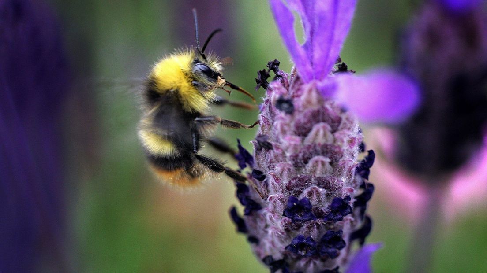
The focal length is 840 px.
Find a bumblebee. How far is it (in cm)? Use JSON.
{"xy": [186, 116], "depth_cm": 8.8}
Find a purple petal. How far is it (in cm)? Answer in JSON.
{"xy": [379, 95], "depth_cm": 6.9}
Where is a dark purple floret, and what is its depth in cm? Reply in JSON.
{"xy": [364, 197], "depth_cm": 7.5}
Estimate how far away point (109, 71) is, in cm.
12.9
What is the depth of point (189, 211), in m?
0.130
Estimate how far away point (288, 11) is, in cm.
7.1
